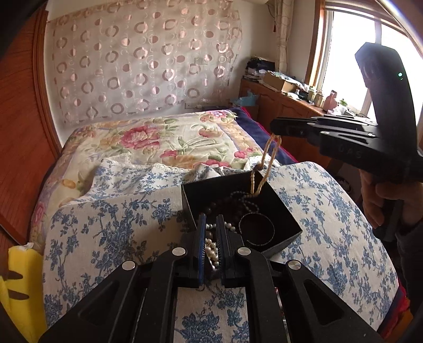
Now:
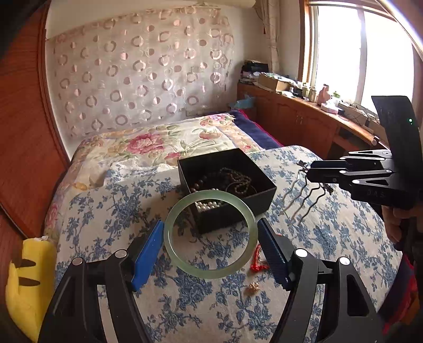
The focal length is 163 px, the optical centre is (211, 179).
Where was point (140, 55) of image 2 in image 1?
[143, 42]
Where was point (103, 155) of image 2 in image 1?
[95, 147]
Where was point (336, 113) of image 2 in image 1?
hidden
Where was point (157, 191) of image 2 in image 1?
[154, 217]
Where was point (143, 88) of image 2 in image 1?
[142, 76]
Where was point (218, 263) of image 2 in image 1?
[229, 314]
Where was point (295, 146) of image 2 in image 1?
[310, 163]
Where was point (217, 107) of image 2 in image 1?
[217, 102]
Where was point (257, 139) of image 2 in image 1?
[260, 141]
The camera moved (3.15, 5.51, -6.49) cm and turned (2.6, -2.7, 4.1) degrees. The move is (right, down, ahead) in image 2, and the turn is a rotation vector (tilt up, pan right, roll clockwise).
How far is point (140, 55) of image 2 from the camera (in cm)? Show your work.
Same point in image 1: (143, 42)
Lens distortion: too large to triangulate
Depth by eye ≈ 131.1 cm
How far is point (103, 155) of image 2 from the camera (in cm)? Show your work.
Same point in image 1: (95, 147)
Lens distortion: too large to triangulate
Depth by eye ≈ 93.7 cm
